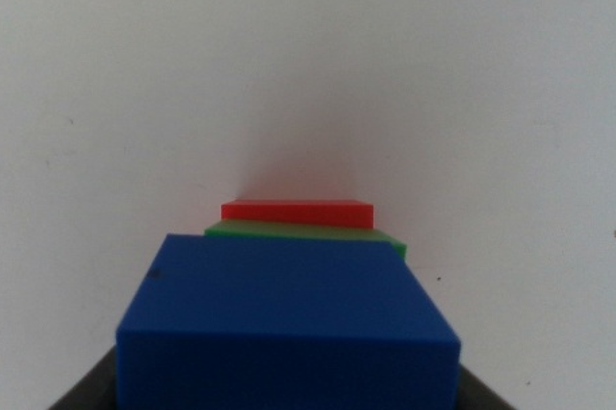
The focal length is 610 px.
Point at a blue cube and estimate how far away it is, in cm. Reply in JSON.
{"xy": [285, 341], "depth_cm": 9.9}
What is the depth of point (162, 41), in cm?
24.0
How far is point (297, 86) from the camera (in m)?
0.24
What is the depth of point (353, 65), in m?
0.24
